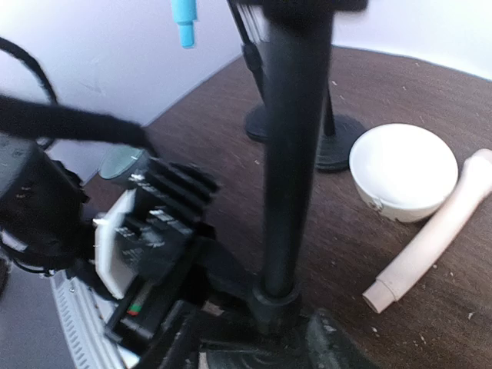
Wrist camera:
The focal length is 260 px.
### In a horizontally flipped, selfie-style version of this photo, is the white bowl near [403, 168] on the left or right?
left

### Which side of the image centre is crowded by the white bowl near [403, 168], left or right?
right

